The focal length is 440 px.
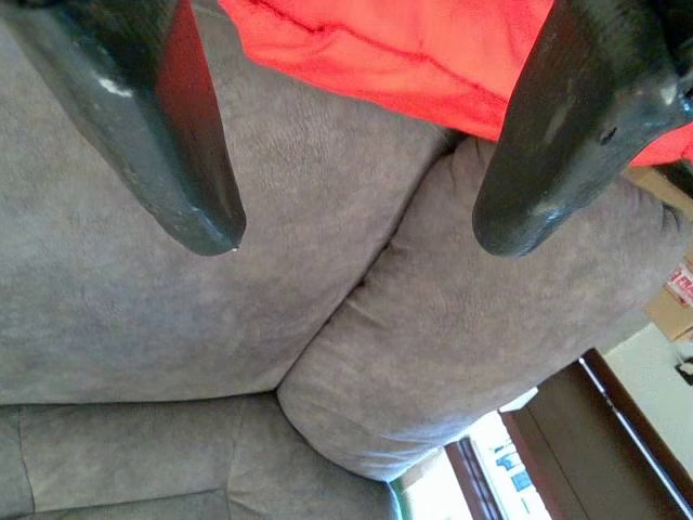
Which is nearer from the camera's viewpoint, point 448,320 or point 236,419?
point 448,320

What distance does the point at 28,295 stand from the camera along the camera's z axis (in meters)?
0.413

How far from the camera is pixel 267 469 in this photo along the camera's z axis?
0.644 metres

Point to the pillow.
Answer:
[401, 49]

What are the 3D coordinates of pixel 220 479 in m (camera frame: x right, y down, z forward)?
(-0.186, 0.329, 0.640)

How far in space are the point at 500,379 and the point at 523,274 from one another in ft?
0.508

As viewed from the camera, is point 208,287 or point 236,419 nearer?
point 208,287

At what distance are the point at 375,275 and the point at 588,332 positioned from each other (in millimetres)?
221

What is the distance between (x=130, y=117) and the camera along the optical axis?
0.199 ft

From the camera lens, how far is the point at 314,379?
24.47 inches

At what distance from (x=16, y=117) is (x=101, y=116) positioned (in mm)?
301

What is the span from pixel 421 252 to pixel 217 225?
37.7cm

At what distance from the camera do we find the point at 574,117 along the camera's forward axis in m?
0.065

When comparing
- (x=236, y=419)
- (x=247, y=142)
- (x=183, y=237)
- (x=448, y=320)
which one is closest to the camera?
(x=183, y=237)

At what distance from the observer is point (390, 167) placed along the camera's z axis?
0.394m

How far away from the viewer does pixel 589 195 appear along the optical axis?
0.075 meters

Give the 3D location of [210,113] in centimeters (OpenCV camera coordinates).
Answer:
(-2.6, -2.7, 8.4)

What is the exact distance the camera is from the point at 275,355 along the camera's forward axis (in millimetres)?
597
